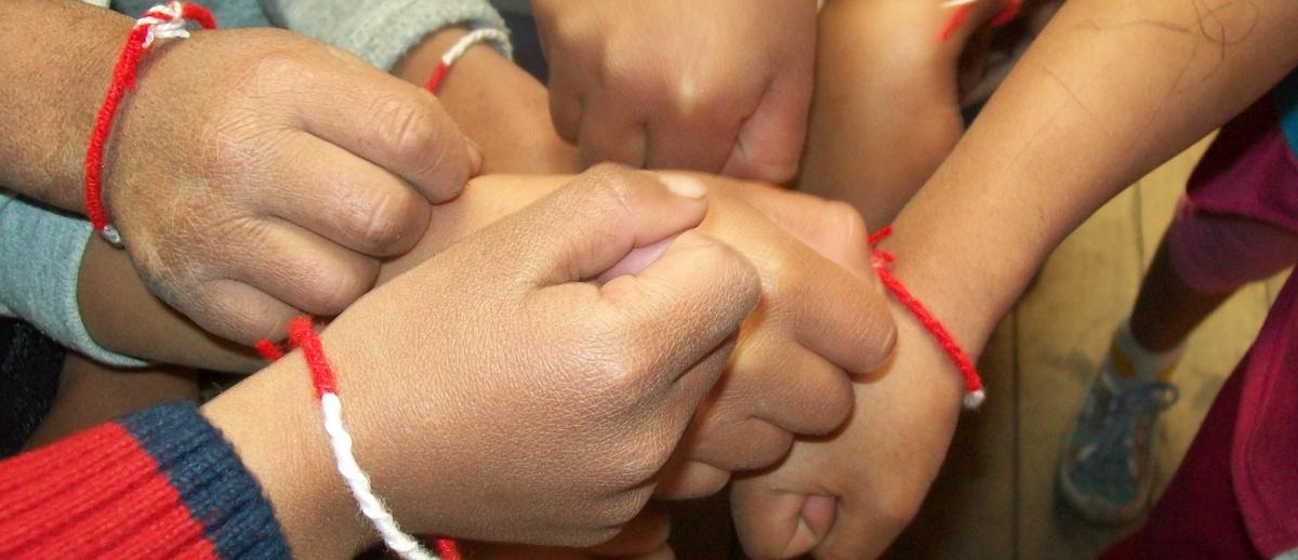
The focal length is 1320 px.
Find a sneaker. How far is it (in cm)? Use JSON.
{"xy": [1114, 448], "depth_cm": 119.4}
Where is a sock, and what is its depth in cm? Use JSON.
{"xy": [1137, 359], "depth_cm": 118.4}
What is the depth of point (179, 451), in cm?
61.9
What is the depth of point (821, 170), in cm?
92.6
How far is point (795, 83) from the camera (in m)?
0.810
